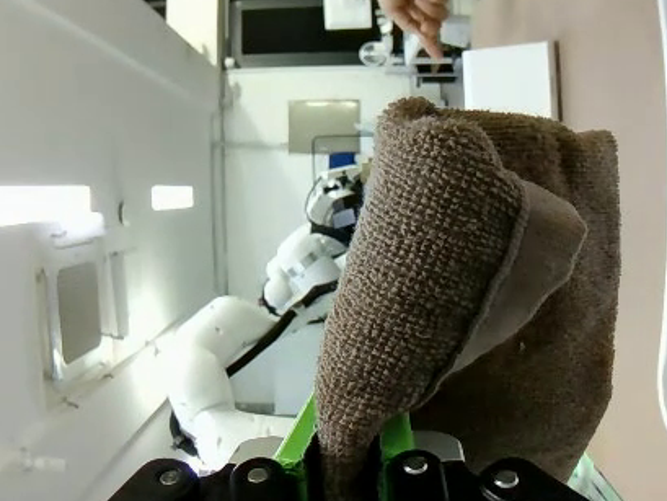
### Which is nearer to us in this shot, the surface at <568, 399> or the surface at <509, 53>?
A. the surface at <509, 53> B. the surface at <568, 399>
B

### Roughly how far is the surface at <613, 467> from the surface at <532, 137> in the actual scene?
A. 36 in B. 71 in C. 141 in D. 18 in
D

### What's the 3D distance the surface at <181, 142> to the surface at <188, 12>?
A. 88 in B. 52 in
B

